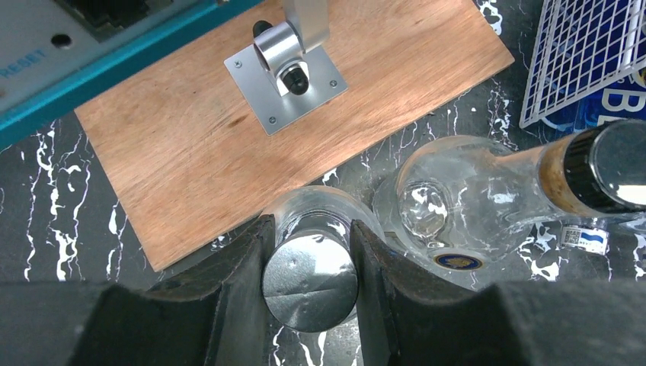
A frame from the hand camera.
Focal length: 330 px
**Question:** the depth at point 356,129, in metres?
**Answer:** 0.346 m or so.

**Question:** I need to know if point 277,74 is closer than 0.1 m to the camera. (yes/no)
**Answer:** No.

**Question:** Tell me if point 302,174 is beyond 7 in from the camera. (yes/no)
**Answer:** Yes.

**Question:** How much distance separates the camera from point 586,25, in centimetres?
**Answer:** The depth is 28.4 cm.

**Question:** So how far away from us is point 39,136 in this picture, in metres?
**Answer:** It's about 0.370 m away.

